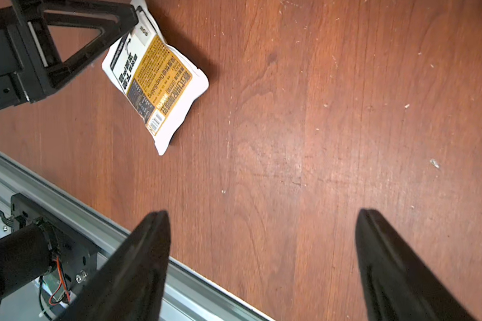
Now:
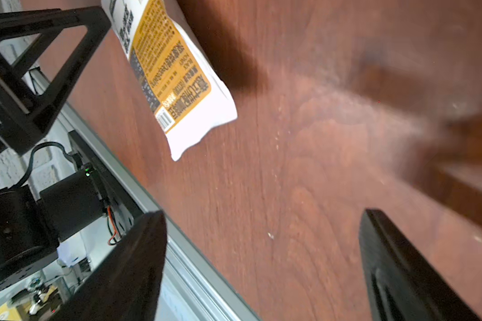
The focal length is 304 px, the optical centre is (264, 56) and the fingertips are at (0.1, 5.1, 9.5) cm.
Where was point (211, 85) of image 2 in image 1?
[192, 74]
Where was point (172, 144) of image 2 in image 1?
[157, 144]
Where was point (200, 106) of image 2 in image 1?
[184, 93]
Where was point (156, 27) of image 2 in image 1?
[156, 54]
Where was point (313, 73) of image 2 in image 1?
[248, 73]
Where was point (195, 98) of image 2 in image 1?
[181, 89]
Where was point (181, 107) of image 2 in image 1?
[171, 101]
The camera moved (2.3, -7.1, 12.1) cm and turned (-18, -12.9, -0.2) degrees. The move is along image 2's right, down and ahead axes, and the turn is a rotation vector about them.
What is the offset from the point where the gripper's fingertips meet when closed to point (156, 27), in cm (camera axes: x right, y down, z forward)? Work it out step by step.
Match in image 1: (156, 54)
Lens distortion: small
With the camera's turn undone = (156, 54) rotated by (18, 12.9, 0.2) degrees = (226, -43)
Disparity in x = 226 - 156 = 70 px
Pixels from centre = 226 - 264 = -38 px
Depth = (focal length * move right - pixels from centre * move ahead) / disparity = (304 * 2.3 - (-38) * 12.1) / 70 = (699.2 - (-459.8)) / 70 = 1159 / 70 = 16.6 cm
Right of the camera = (x - centre x) * depth / focal length = (156 - 264) * 16.6 / 304 = -5.9 cm
Down from the camera = (y - centre y) * depth / focal length = (27 - 56) * 16.6 / 304 = -1.6 cm
From the fingertips = (right, down, depth) - fingertips = (-5.9, -1.6, 16.6) - (0.1, 5.1, 9.5) = (-6.0, -6.7, 7.1) cm
Between the fingers? no
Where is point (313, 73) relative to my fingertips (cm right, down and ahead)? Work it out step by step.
Match in image 1: (248, 73)
Lens distortion: small
With the camera's turn undone = (248, 73) rotated by (18, 12.9, 0.2) degrees = (318, -25)
Disparity in y = -25 - 73 = -98 px
Pixels from centre = -25 - 56 = -81 px
Depth = (focal length * move down - pixels from centre * move ahead) / disparity = (304 * (-7.1) - (-81) * 12.1) / (-98) = (-2158.4 - (-980.1)) / (-98) = -1178.3 / (-98) = 12.0 cm
Right of the camera = (x - centre x) * depth / focal length = (313 - 264) * 12.0 / 304 = 1.9 cm
Down from the camera = (y - centre y) * depth / focal length = (73 - 56) * 12.0 / 304 = 0.7 cm
From the fingertips = (right, down, depth) - fingertips = (1.9, 0.7, 12.0) - (0.1, 5.1, 9.5) = (1.8, -4.4, 2.5) cm
Between the fingers? no
